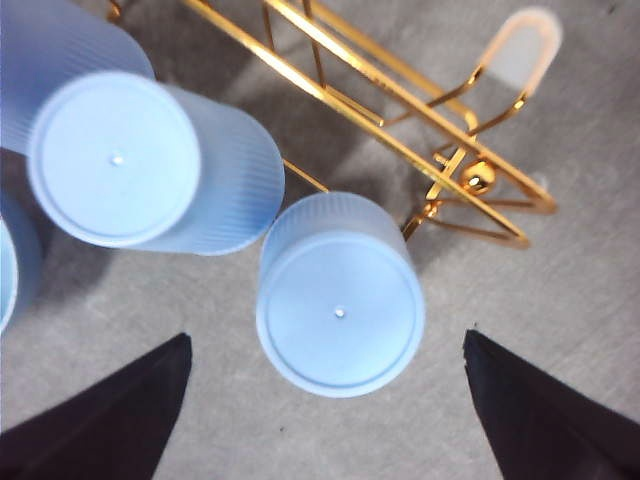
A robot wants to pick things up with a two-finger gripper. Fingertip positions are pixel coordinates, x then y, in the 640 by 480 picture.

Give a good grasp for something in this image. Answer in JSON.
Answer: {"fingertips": [[240, 280], [441, 281]]}

